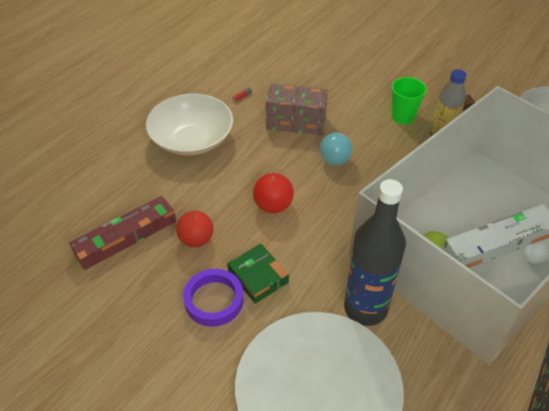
Out of the box at <296, 109> and the bottle at <376, 259>, which one is the farther away?
Answer: the box
depth from camera for point <433, 154>
Use m.
Answer: 1.12 metres
How far back from the lens is point <207, 282> (m)?
Answer: 1.08 metres
How far off is point <327, 189> from whoever took this picture (m)?
Answer: 1.23 metres
How far does the camera sit from point <295, 131> (m)?
Answer: 1.33 metres
How far is point <235, 81> from where the picture was taken (m)?
Answer: 1.45 metres
I'm wondering how far the box at <296, 109> is from the bottle at <376, 259>. Use m.
Answer: 0.50 metres
Let me know the depth of point <503, 46>. Use m.
Answer: 1.55 metres
